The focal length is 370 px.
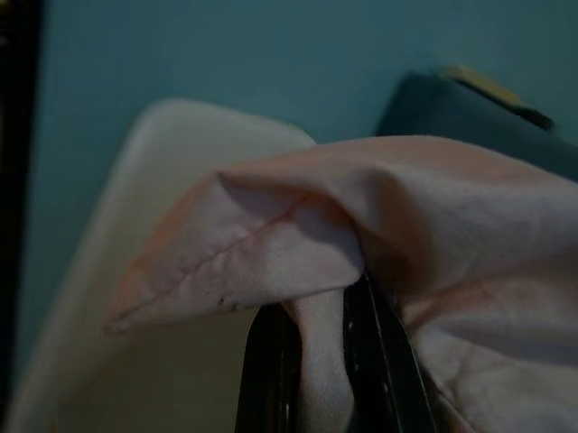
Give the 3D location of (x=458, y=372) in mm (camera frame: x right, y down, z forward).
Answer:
(35, 33, 77)

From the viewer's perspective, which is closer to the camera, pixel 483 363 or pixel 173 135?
pixel 483 363

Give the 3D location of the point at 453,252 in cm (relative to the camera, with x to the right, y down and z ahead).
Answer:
(3.4, 0.7, 7.6)

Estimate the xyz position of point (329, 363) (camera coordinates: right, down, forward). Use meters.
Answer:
(0.007, 0.027, 0.066)

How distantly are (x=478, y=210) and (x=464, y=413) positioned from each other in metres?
0.040

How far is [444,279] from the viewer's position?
0.081 metres

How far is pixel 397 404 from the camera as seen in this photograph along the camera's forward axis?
0.204ft

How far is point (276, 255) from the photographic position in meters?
0.071

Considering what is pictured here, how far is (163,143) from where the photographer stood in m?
0.363

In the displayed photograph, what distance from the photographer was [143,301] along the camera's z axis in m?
0.074

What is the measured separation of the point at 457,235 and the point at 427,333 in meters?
0.023

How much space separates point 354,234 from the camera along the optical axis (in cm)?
7.9

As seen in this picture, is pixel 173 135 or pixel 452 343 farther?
pixel 173 135

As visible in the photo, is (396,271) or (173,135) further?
(173,135)

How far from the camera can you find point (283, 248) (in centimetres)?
7.2

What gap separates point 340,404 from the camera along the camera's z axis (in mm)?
64

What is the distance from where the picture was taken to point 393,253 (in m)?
0.081

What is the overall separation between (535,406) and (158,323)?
0.079 meters

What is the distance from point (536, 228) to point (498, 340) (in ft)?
0.089

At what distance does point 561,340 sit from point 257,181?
7.3 centimetres
